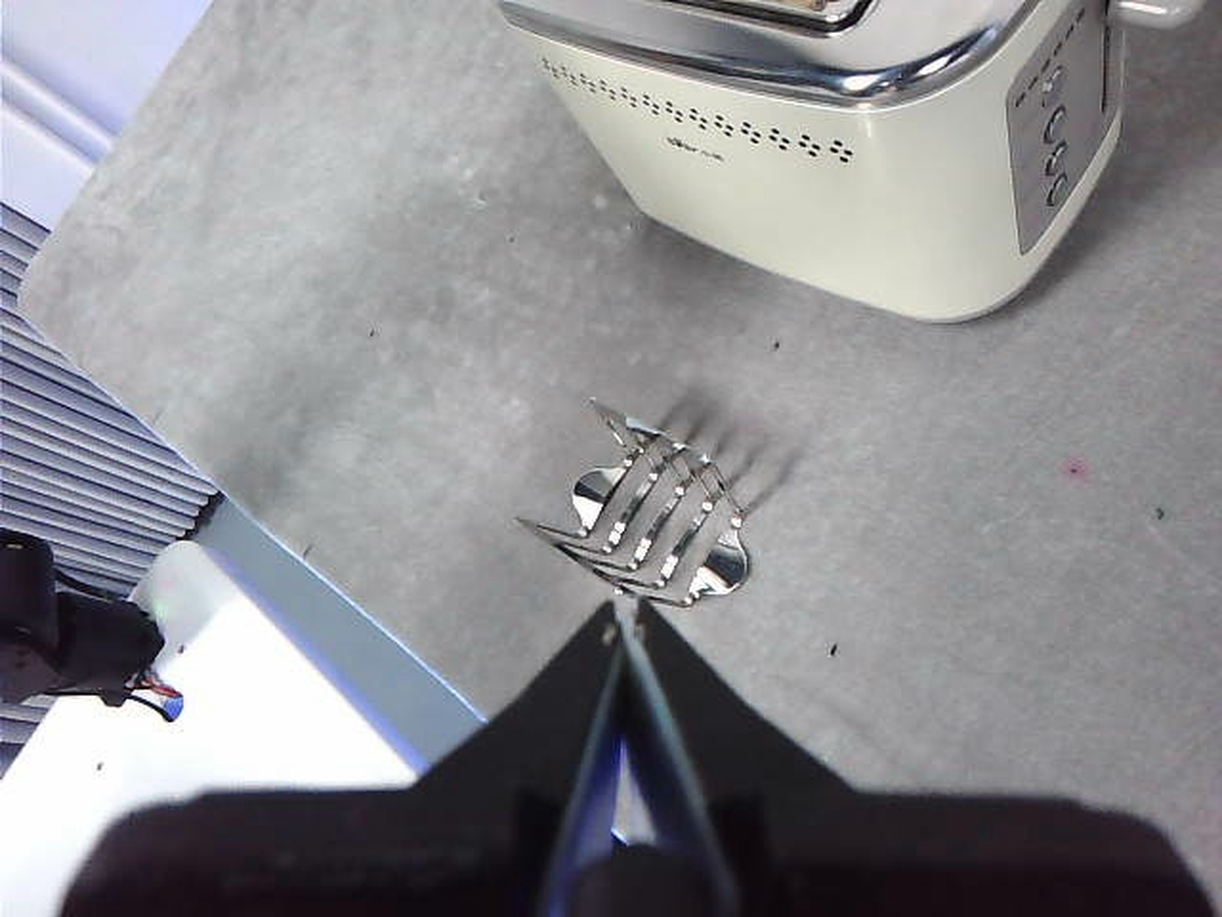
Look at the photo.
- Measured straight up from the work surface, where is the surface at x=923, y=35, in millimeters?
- around 181 mm
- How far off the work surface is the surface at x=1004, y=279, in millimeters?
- around 38 mm
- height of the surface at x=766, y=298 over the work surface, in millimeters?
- around 0 mm
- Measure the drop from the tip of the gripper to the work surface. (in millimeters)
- around 296 mm
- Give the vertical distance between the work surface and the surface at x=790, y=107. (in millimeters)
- around 167 mm
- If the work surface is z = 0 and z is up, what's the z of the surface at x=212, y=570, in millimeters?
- around 0 mm
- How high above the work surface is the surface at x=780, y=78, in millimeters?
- around 177 mm
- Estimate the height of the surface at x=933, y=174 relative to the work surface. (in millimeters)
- around 132 mm
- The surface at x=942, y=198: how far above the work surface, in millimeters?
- around 117 mm
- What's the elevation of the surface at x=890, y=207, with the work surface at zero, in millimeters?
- around 114 mm
